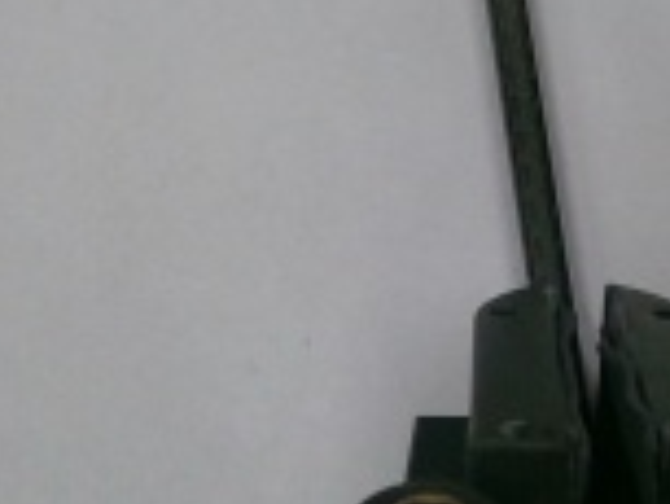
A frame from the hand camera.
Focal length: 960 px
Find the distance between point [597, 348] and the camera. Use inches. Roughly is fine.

About 3 inches.

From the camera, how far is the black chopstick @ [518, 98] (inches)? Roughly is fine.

About 5 inches.

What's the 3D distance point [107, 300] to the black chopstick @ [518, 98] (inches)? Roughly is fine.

About 2 inches.

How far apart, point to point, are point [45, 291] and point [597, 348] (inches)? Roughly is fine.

About 3 inches.

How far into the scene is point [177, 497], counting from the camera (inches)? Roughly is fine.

About 4 inches.

